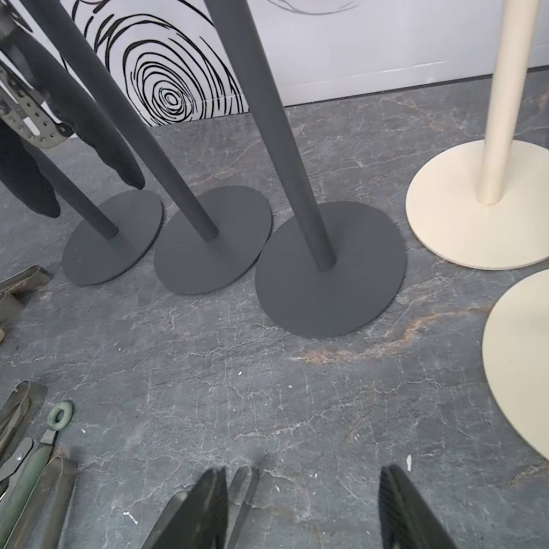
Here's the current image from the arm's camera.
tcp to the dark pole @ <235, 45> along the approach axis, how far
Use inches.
5.8 in or so.
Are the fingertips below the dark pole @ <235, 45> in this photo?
Yes.
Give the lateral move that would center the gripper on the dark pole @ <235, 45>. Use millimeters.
Looks like 35 mm to the left.
